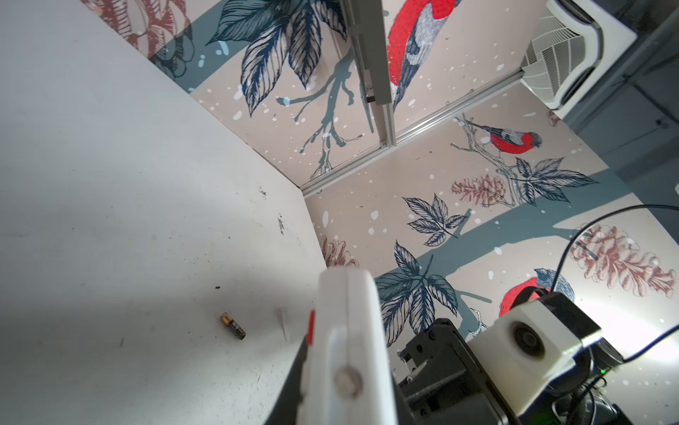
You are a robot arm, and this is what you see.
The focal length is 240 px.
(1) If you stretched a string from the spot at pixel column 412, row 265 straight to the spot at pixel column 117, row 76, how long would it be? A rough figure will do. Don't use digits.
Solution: Eighty-four centimetres
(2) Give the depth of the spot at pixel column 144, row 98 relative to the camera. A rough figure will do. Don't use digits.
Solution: Thirty-six centimetres
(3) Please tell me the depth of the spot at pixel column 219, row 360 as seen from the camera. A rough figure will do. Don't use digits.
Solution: Twenty-nine centimetres
